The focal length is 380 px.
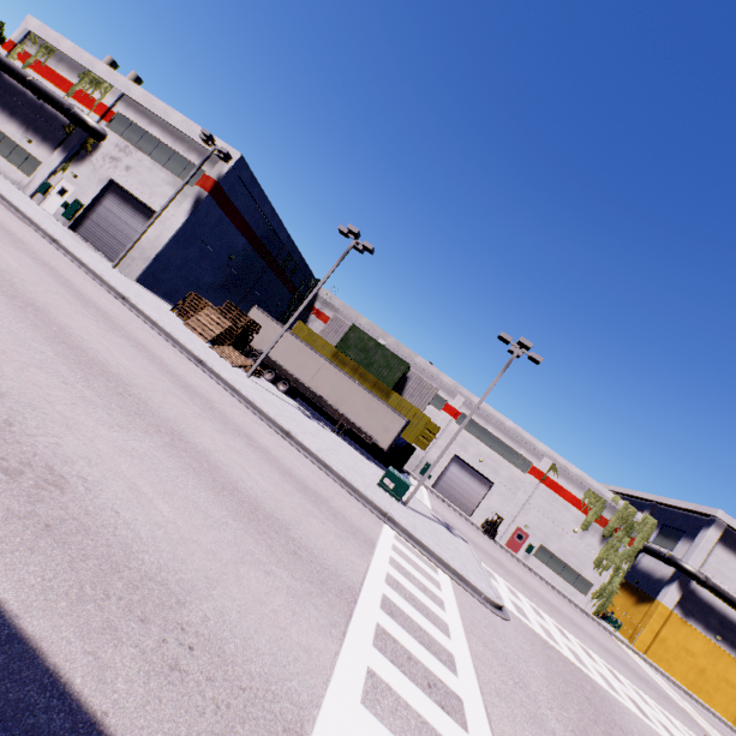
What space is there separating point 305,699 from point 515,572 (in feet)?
93.9

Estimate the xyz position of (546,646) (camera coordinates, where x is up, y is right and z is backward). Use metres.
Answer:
(-10.33, 6.64, -14.18)

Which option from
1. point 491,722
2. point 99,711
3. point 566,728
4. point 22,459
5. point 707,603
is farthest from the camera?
point 707,603

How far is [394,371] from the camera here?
109ft

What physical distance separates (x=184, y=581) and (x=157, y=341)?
12.7 m

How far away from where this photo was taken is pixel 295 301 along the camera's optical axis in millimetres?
44899

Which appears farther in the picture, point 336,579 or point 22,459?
point 336,579

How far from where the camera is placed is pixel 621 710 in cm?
1332

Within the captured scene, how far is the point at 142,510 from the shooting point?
526cm

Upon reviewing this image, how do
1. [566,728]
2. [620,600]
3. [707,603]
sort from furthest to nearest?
[620,600] > [707,603] > [566,728]

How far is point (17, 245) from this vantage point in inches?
533

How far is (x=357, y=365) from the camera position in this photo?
3388 cm

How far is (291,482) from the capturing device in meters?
10.8

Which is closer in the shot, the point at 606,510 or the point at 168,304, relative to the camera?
the point at 168,304

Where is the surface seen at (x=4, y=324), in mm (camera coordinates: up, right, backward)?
(830, -6999, -7413)

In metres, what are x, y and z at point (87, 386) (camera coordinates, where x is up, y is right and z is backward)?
(-0.35, -5.47, -7.49)

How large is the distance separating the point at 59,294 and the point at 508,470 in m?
40.2

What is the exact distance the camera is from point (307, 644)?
16.8ft

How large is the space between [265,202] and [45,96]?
16.3 meters

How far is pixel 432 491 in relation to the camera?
3905 cm

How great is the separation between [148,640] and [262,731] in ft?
4.49

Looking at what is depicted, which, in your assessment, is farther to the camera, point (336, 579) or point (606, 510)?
point (606, 510)

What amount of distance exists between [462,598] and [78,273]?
19.7 metres
